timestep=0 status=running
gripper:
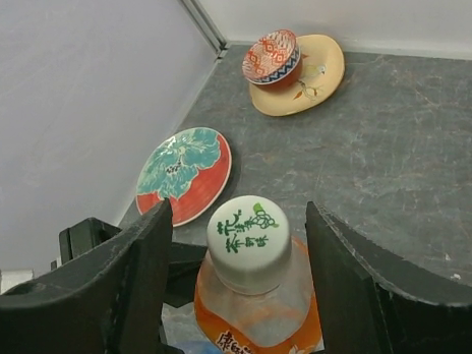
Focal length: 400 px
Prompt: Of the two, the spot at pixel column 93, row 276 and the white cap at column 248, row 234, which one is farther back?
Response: white cap at column 248, row 234

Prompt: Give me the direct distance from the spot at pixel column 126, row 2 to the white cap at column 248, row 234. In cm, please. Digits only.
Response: 78.2

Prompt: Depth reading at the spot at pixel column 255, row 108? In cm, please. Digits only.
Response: 80.6

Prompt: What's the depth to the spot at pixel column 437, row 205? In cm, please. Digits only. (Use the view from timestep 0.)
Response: 54.9

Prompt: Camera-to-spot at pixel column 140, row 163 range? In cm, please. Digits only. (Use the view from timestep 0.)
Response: 92.3

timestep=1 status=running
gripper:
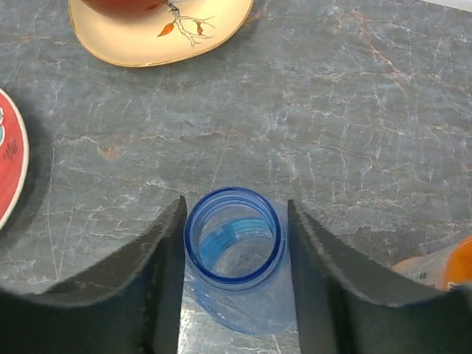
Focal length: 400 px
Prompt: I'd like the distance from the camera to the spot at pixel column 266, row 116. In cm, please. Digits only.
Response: 37.3

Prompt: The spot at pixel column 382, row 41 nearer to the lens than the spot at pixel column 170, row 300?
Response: No.

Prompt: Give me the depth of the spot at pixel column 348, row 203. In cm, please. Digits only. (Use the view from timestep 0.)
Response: 61.3

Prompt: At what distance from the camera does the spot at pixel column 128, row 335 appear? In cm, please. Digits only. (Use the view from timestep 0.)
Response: 9.1

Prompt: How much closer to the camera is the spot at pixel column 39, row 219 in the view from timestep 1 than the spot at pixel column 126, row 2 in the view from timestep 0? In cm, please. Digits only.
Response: 43.2

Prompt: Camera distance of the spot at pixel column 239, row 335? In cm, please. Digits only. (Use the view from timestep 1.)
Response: 31.2

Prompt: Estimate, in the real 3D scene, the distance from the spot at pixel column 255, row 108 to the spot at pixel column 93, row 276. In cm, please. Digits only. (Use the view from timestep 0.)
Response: 74.4

